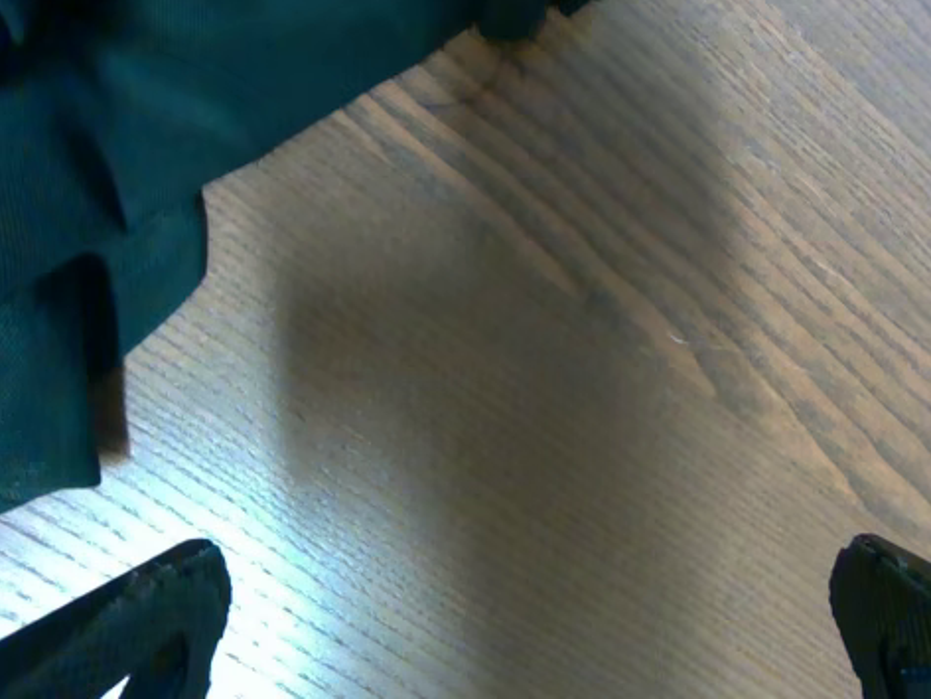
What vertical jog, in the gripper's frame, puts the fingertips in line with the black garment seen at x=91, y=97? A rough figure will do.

Shift 6 cm up to line up.

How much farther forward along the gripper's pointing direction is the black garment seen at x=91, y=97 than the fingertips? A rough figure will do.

About 10 cm, forward only.

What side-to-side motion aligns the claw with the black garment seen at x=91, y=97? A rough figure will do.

11 cm left, roughly.

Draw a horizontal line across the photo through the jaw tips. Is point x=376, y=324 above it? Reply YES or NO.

YES.

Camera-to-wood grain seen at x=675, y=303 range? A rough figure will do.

The wood grain seen at x=675, y=303 sits about 23 cm away.

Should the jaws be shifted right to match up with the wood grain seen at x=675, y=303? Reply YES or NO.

YES

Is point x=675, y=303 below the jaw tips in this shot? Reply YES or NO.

NO.

